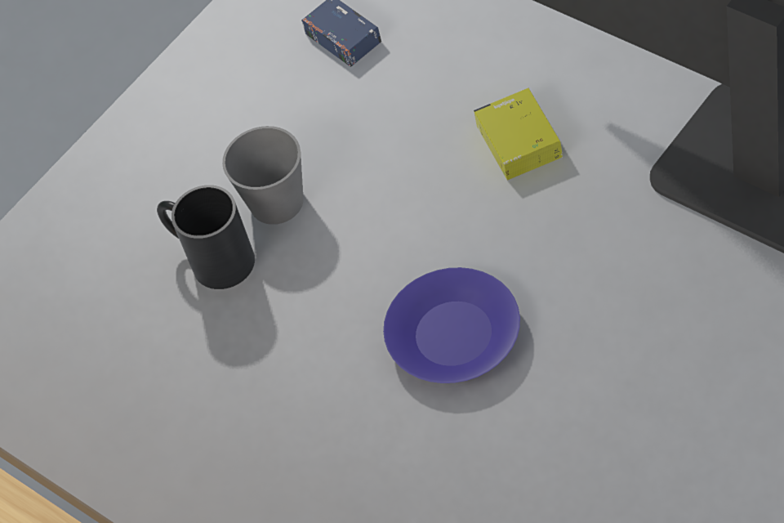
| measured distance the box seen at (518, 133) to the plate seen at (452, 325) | 0.24 m |
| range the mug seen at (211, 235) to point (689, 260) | 0.50 m |
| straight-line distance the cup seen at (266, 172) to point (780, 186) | 0.56 m |
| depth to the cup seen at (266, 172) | 2.29 m |
